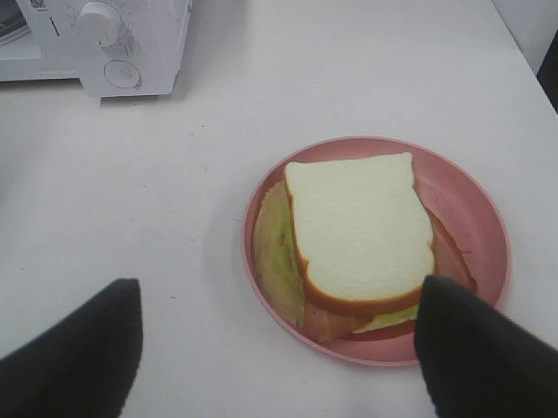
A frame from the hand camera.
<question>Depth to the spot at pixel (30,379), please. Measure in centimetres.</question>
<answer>About 7.5 cm from the camera.</answer>
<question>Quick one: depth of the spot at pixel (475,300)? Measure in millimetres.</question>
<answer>104 mm, roughly.</answer>
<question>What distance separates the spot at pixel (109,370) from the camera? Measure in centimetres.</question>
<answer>Depth: 10.0 cm.</answer>
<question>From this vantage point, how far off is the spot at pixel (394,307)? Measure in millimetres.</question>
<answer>335 mm.</answer>
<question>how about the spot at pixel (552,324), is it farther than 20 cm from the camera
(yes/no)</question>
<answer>yes</answer>
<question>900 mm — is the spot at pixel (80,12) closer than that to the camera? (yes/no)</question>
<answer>yes</answer>
